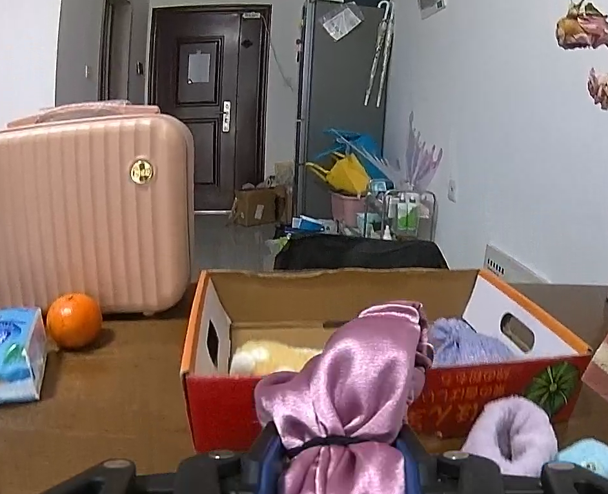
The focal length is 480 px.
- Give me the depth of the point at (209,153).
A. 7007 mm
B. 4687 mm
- B
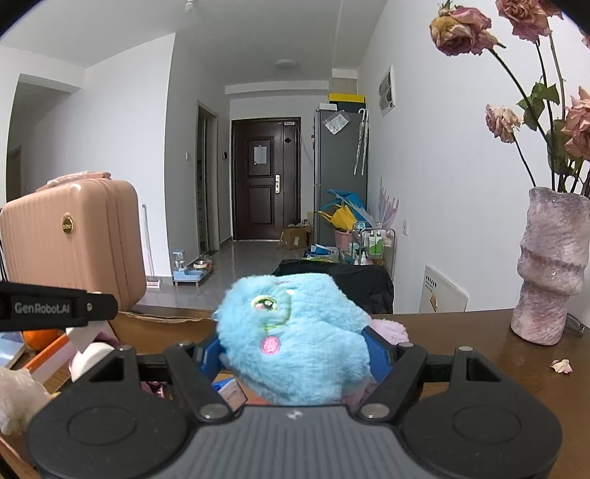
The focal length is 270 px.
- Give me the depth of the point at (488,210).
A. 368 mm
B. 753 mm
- B
